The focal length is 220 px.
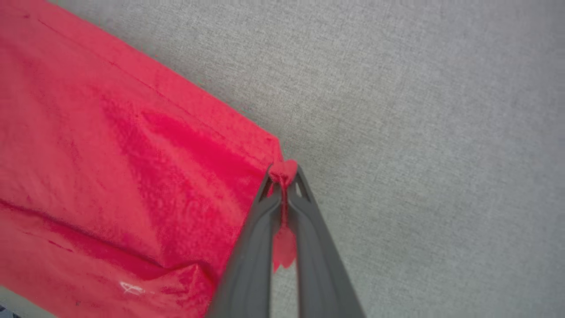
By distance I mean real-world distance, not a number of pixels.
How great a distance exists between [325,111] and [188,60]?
107 mm

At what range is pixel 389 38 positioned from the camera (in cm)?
15.9

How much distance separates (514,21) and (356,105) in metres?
0.156

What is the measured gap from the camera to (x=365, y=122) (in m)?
0.156

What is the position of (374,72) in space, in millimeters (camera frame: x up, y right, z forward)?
(61, 68, 158)

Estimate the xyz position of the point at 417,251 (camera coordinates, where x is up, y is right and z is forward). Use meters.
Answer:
(-0.071, 0.101, 0.157)

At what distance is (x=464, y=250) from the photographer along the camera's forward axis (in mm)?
157

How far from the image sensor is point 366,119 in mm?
156

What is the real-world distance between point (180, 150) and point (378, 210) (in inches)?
5.90

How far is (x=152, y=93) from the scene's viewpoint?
156 mm

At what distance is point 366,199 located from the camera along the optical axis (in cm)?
15.6

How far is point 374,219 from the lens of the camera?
0.513ft

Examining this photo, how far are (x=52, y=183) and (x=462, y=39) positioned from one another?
1.089 feet

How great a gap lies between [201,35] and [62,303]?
0.230 m

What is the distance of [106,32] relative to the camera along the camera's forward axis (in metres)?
0.159

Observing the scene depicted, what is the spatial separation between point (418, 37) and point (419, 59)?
1.8cm

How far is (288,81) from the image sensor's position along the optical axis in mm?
156

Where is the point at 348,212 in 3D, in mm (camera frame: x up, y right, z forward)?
(-41, 49, 156)
